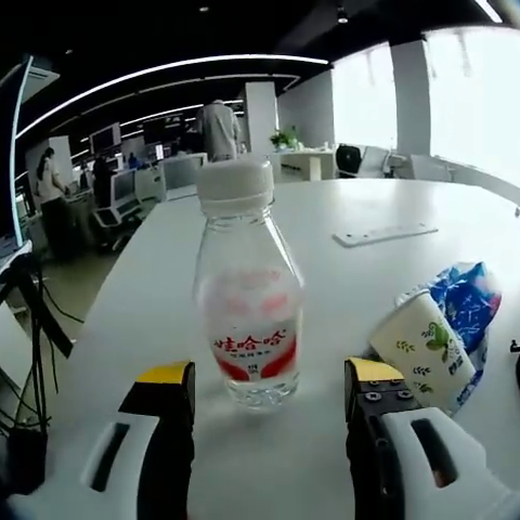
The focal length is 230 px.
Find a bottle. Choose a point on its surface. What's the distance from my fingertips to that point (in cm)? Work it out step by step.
Where the fingertips would meet: pixel (258, 355), depth ≈ 12.4 cm
Bottle: pixel (249, 289), depth ≈ 9.7 cm
Forward = object depth - fingertip depth = 9.7 - 12.4 = -2.7 cm
Right of the fingertips ≈ -0.3 cm
Down from the fingertips ≈ -4.1 cm
Distance = √(forward² + right² + down²) = √((-2.7)² + (-0.3)² + (-4.1)²) = 4.9 cm
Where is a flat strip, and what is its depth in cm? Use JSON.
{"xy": [384, 233], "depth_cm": 43.1}
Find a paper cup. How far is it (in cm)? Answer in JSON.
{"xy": [428, 349], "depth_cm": 12.0}
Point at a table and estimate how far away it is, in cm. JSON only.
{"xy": [371, 282], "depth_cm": 29.7}
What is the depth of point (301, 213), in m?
0.55
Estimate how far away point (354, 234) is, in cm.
43.2
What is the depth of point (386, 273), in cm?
31.1
